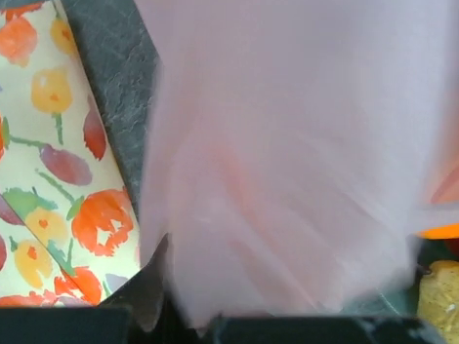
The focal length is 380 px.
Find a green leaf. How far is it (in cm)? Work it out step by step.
Position in the image: (23, 202)
Edges: (21, 218), (33, 193)
Apparent size = √((33 - 21)² + (218 - 193)²) = 28 px
Real size ≈ 1.8 cm
Distance = focal length × real size / apparent size = 380 × 1.8 / 28 = 24.4 cm
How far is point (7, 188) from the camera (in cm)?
23.7
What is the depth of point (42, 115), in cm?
22.9
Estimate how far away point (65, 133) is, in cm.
23.4
